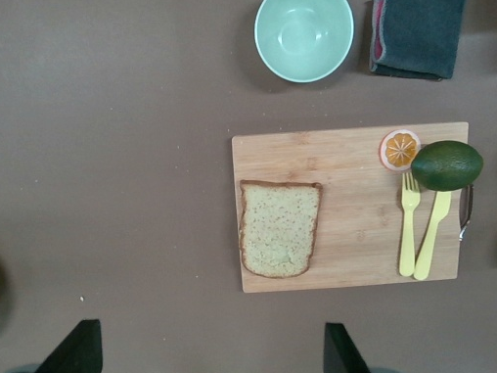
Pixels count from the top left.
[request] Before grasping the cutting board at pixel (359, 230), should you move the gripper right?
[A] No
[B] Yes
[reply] B
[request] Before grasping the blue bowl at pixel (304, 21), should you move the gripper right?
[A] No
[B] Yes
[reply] B
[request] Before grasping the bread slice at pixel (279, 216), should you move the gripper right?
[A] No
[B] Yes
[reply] B
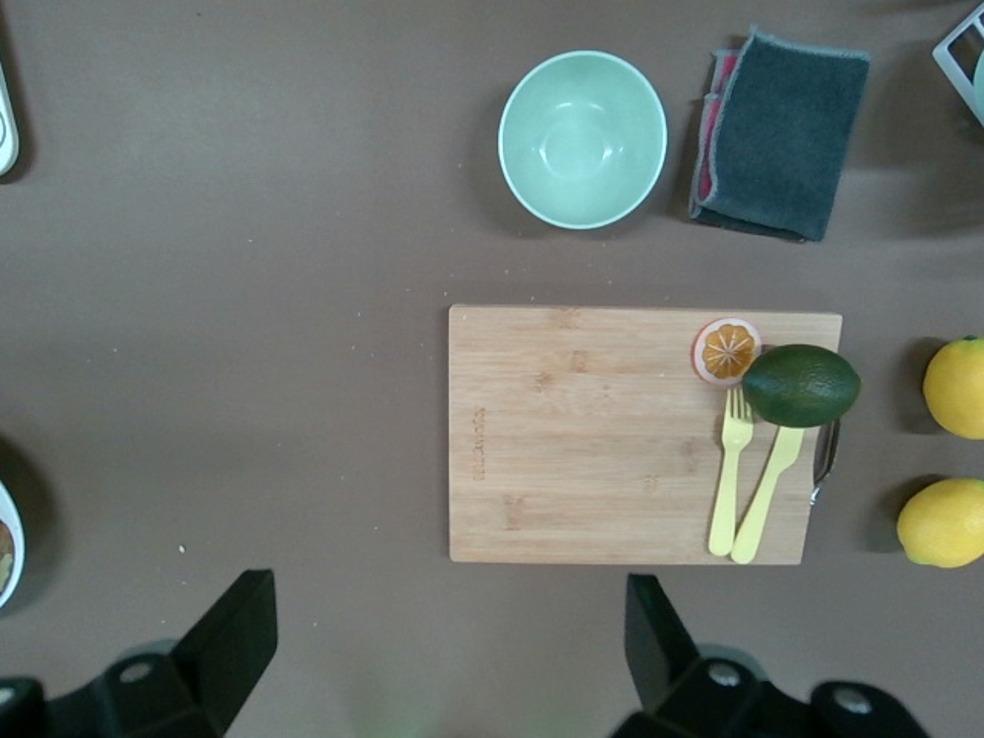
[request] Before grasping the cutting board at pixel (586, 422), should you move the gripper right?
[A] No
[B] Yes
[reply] B
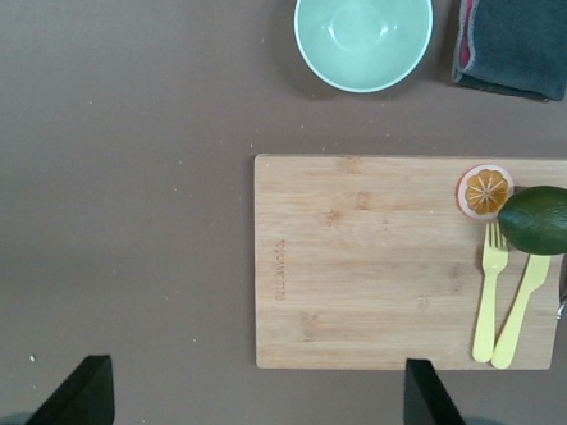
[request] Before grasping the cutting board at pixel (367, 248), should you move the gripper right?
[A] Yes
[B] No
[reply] A
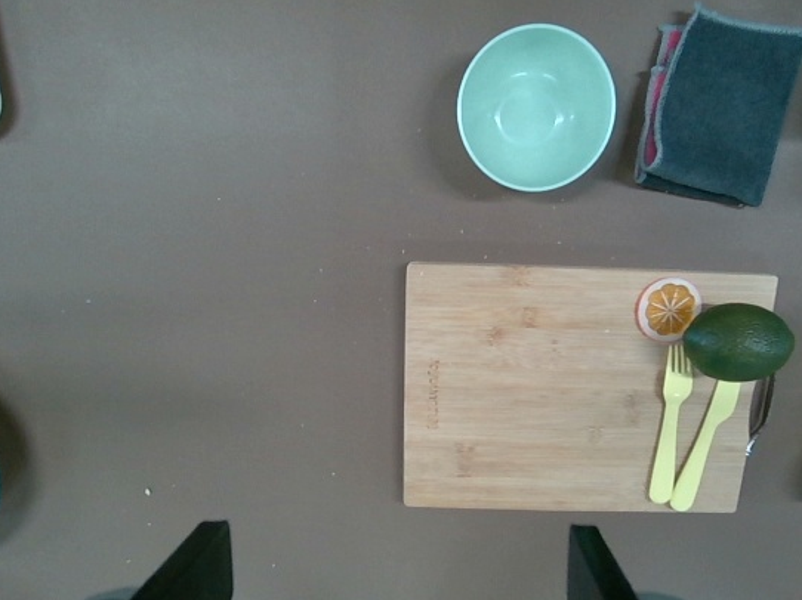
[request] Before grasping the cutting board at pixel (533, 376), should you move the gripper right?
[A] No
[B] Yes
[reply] B
